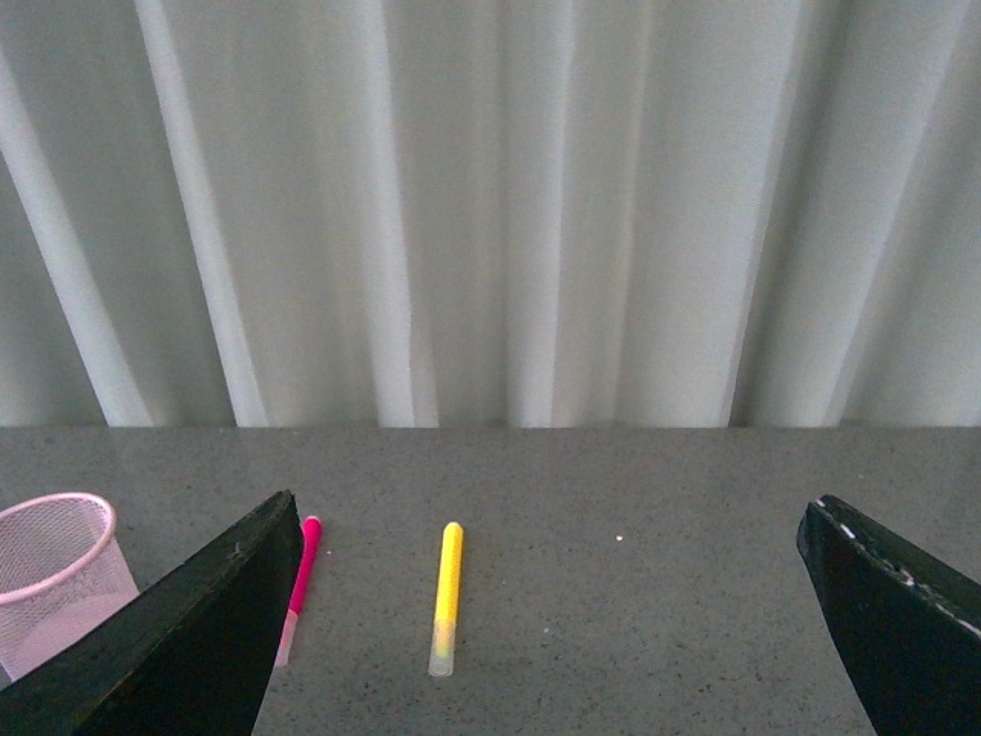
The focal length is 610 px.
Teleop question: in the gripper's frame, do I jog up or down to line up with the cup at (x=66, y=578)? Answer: down
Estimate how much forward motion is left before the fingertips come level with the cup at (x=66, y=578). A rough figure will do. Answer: 0.16 m
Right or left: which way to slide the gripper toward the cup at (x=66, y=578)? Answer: left
